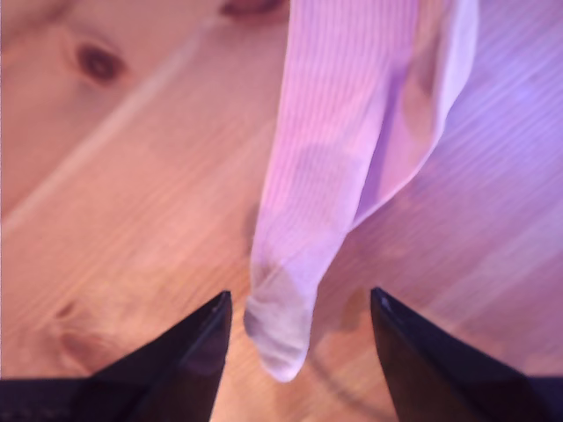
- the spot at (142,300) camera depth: 6.4 in
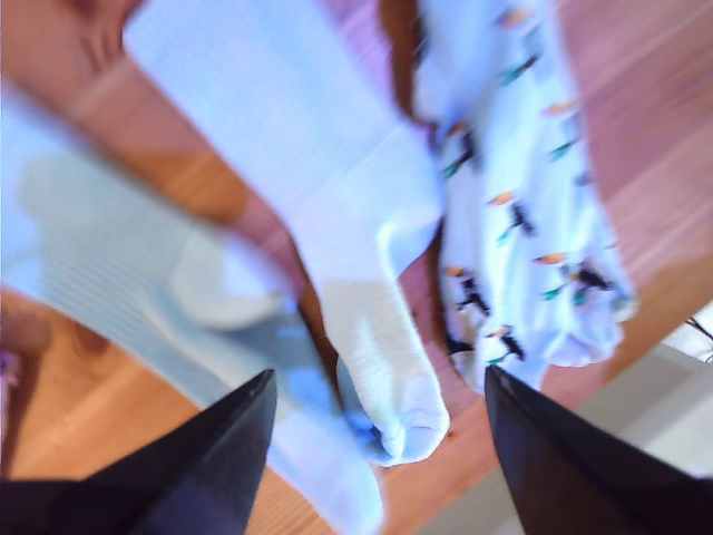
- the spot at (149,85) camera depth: 8.1 in
